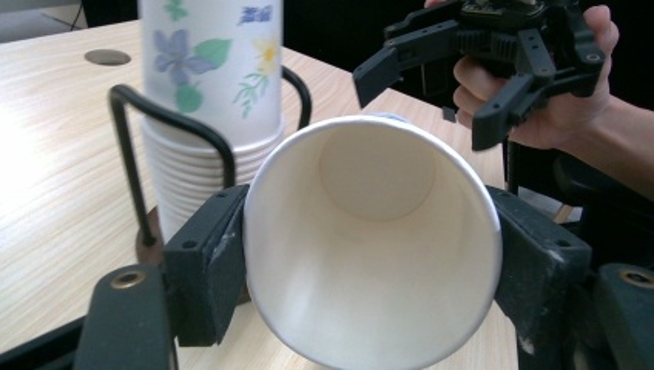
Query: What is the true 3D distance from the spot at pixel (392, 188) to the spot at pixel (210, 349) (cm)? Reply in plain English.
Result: Somewhere around 14.5 cm.
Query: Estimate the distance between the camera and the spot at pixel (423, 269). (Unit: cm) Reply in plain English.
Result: Somewhere near 10.4 cm.
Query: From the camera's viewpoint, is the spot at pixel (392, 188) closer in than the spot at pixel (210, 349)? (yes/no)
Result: Yes.
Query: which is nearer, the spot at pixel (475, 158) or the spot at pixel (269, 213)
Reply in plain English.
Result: The spot at pixel (269, 213) is closer.
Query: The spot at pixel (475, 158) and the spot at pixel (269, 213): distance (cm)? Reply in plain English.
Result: Close to 42.6 cm.
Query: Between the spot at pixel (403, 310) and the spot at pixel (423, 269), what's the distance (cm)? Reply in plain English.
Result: The distance is about 1.5 cm.
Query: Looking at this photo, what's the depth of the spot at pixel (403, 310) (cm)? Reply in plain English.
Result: Its depth is about 9.5 cm.
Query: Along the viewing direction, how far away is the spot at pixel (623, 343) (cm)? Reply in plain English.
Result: 5.1 cm, roughly.
